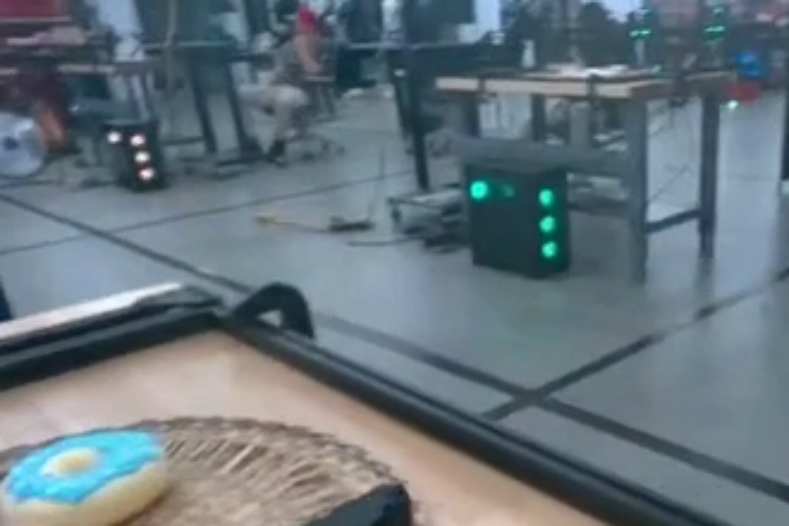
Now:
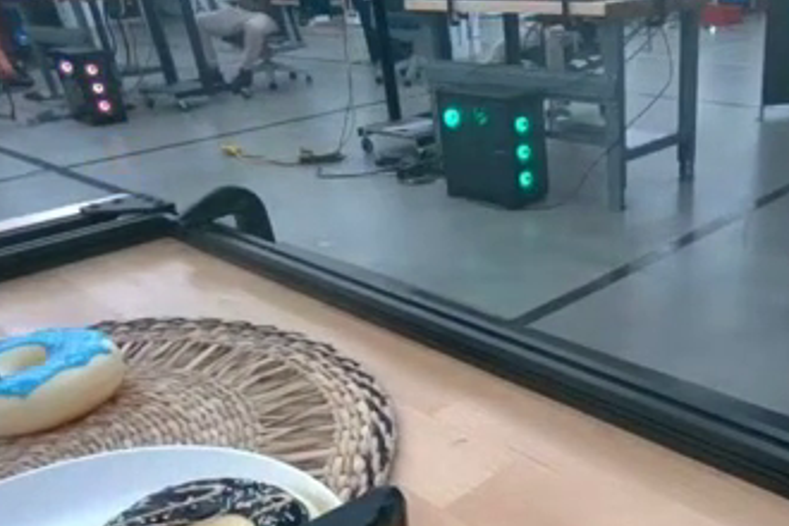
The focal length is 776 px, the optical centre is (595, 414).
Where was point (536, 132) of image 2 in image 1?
[560, 205]
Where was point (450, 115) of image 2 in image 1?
[477, 188]
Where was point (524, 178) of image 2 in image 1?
[548, 249]
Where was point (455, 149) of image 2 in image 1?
[481, 220]
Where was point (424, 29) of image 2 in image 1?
[454, 106]
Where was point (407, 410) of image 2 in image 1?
[440, 519]
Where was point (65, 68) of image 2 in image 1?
[113, 138]
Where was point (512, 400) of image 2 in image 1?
[545, 512]
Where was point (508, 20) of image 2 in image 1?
[535, 98]
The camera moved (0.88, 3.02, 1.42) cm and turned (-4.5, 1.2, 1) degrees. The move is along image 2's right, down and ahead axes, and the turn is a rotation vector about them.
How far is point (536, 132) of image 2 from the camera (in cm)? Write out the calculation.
In image 1: (560, 205)
Lens distortion: small
Without the rotation = (560, 205) rotated by (4.5, -1.2, -1) degrees = (538, 139)
Disparity in y = 139 - 132 = 7 px, too small to triangulate
Depth by eye: about 340.9 cm
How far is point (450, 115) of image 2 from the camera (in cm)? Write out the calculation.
In image 1: (477, 188)
Lens distortion: small
Without the rotation = (477, 188) rotated by (4.5, -1.2, -1) degrees = (452, 122)
Disparity in y = 122 - 115 = 7 px, too small to triangulate
Depth by eye: about 347.2 cm
